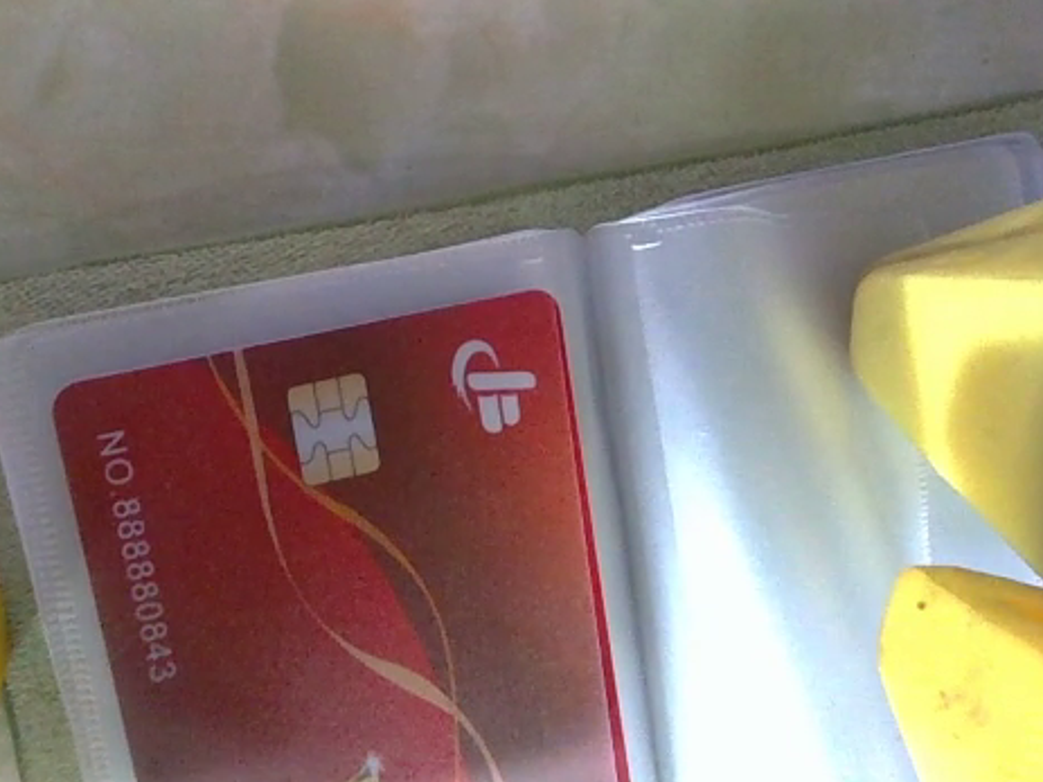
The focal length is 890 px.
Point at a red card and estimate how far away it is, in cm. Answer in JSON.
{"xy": [336, 521], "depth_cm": 10.3}
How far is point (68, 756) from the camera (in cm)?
10.1
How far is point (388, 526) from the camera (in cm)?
10.5
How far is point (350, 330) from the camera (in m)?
0.103
